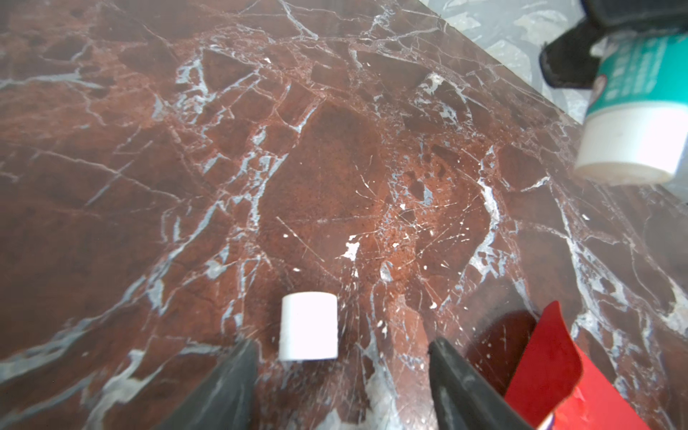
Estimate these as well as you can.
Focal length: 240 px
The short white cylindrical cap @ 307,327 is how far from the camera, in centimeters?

9.3 cm

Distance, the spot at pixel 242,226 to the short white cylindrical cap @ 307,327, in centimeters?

6.2 cm

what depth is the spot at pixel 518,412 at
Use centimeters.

11.0 cm

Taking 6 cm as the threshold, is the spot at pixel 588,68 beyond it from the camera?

Yep

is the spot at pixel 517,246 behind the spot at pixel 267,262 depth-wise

Yep

